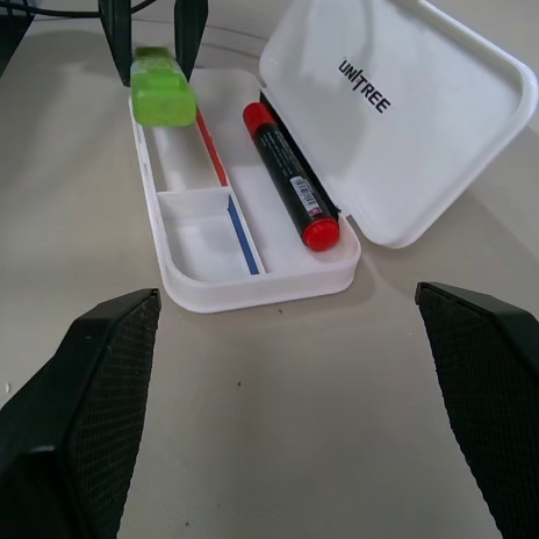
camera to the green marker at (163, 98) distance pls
Its depth is about 19.0 cm.
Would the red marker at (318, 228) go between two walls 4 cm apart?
yes
